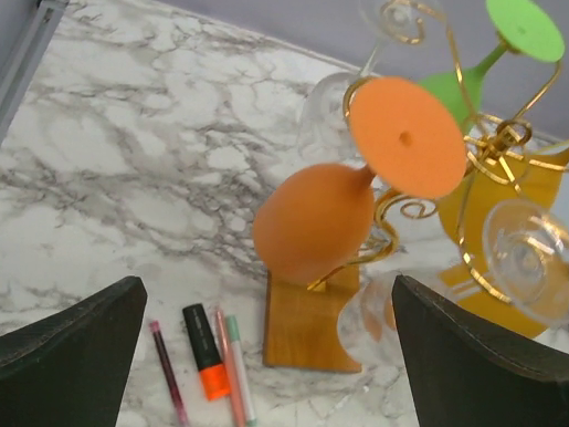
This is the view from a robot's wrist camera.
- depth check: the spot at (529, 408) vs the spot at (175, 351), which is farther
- the spot at (175, 351)
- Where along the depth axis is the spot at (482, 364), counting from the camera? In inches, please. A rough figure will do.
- 3 inches
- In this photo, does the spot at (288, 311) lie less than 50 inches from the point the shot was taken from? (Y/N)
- Y
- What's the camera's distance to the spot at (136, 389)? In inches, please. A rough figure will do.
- 17 inches
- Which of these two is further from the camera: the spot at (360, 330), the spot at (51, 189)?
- the spot at (51, 189)
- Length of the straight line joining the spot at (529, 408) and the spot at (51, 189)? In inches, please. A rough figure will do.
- 21 inches
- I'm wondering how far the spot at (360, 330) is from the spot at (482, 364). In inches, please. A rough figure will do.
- 10 inches
